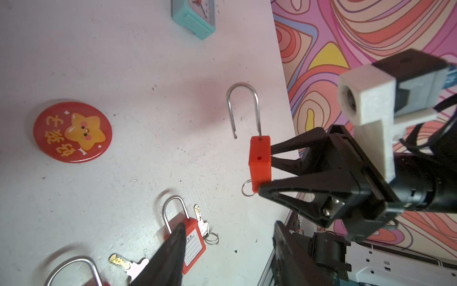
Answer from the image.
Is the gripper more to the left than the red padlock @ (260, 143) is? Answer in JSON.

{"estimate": true}

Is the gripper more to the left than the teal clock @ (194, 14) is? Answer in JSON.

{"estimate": false}

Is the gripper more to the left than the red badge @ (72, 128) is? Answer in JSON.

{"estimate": false}

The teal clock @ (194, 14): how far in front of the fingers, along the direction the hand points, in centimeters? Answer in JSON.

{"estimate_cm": 20.7}

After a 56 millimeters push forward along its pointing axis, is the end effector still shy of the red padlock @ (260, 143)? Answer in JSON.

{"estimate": true}

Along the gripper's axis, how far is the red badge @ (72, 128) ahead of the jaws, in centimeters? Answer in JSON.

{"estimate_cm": 6.5}

